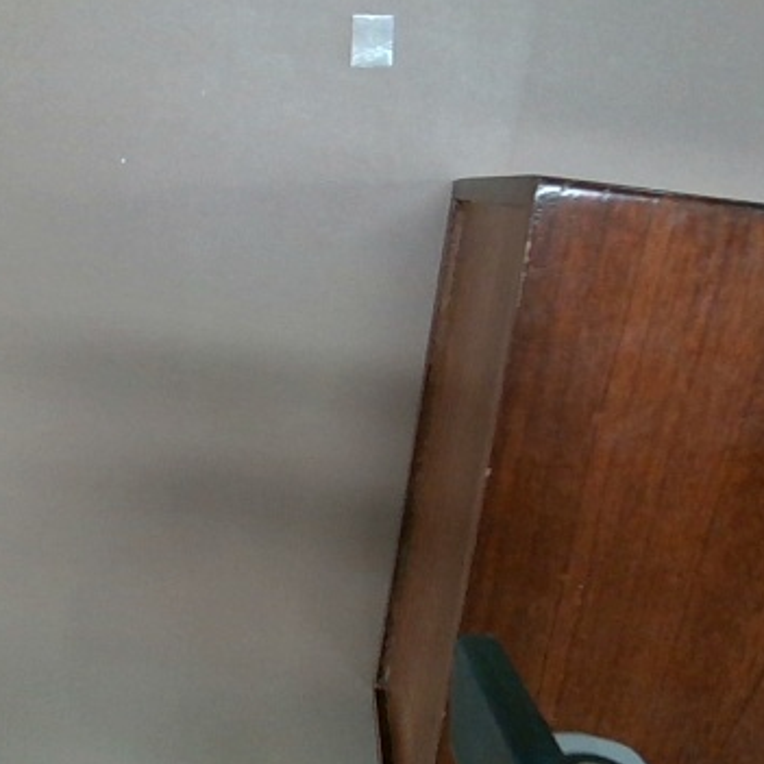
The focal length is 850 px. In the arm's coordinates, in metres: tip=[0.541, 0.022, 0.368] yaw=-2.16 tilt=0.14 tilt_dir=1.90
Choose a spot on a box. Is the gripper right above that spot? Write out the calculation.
Box: at (706, 501)
Going straight down, the gripper lands at: (290, 319)
Error right in the picture ≈ 0.168 m
Error up in the picture ≈ -0.035 m
Picture right, in the arm's axes = (cos(yaw), sin(yaw)) = (cos(-2.16), sin(-2.16)) = (-0.556, -0.831)
Picture up, in the arm's axes = (-sin(yaw), cos(yaw)) = (0.831, -0.556)
Move = error right × picture right + error up × picture up = 0.168 × (-0.556, -0.831) + (-0.035) × (0.831, -0.556) = (-0.122, -0.120) m
New position = tip + move = (0.541, 0.022) + (-0.122, -0.120) = (0.419, -0.098) m
Distance to move = √((-0.122)² + (-0.120)²) = 0.171 m
Lined up (within 0.02 m)? 0.171 ≥ 0.02, so no
